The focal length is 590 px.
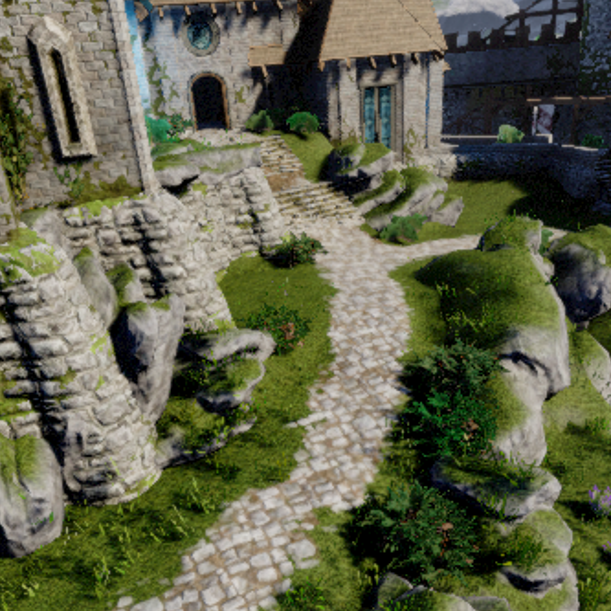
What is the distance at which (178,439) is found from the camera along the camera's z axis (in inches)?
501

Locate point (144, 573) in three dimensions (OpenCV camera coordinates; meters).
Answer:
(-2.86, 4.75, 9.89)

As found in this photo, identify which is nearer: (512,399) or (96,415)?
(96,415)

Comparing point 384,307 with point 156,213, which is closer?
point 156,213

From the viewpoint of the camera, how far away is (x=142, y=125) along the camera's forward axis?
557 inches

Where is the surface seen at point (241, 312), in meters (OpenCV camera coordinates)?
(-2.06, 0.31, 18.49)

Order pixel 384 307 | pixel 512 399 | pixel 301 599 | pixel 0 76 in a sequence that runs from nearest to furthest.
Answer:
pixel 301 599 → pixel 0 76 → pixel 512 399 → pixel 384 307

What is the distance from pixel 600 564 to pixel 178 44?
29.1 m

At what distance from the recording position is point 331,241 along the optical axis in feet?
83.1

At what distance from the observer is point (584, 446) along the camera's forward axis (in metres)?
15.0

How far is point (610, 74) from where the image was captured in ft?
165

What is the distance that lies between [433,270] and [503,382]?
6503mm

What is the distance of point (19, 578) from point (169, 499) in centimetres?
298

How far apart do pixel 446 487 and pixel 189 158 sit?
15268mm

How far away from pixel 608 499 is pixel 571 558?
1.66 m

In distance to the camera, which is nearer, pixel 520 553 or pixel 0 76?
pixel 520 553

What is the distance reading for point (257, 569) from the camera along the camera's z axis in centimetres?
970

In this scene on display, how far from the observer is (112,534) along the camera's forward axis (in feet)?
35.1

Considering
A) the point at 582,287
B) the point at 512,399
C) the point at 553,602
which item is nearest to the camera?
the point at 553,602

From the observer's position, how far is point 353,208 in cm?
2748

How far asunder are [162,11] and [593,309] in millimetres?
23720

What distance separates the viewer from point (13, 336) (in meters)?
10.7

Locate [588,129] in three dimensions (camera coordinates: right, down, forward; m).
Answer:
(23.65, -14.51, 51.63)
